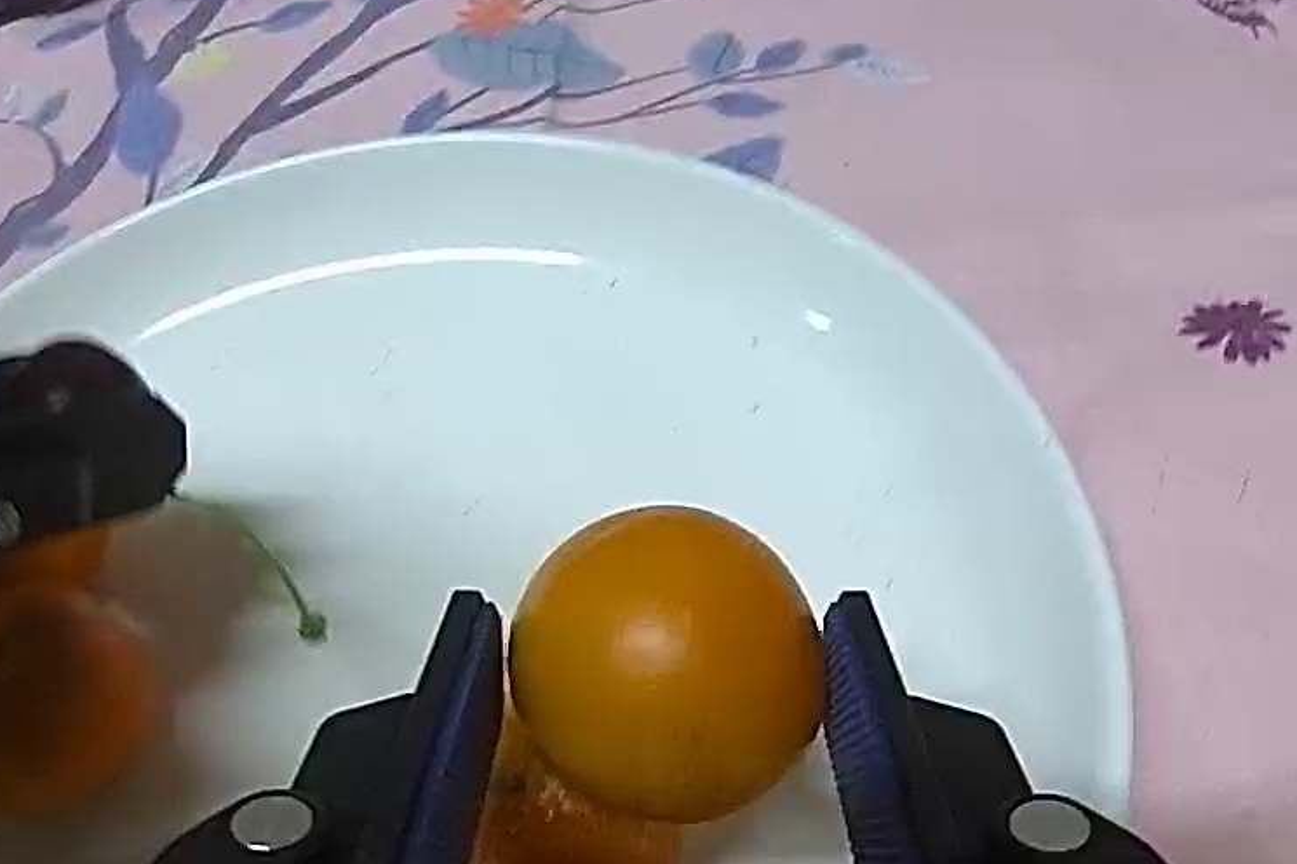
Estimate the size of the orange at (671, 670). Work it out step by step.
Actual span ≈ 3.5 cm
Edges: (569, 540), (765, 789)
Span in the image = √((765 − 569)² + (789 − 540)²) = 317 px
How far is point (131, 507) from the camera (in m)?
0.145
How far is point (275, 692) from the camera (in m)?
0.179
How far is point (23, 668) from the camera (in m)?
0.145
